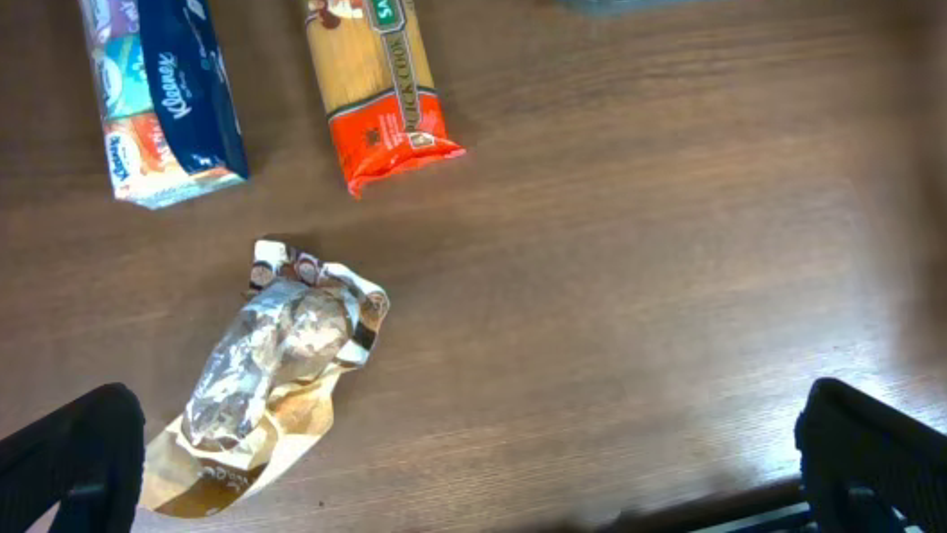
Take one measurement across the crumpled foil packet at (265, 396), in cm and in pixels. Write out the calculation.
Actual size ≈ 9.1 cm
Edge pixels: (205, 365), (329, 430)
Size in the image = √((329 - 205)² + (430 - 365)²) = 140 px
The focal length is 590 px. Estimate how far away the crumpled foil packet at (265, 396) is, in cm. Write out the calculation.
Distance from the camera = focal length · actual size / size in the image = 590 · 9.1 / 140 = 38.4 cm
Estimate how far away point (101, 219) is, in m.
0.423
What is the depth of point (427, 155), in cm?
41.9
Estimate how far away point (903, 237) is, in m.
0.464
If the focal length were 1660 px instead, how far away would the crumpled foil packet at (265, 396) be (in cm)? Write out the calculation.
Distance from the camera = focal length · actual size / size in the image = 1660 · 9.1 / 140 = 107.9 cm
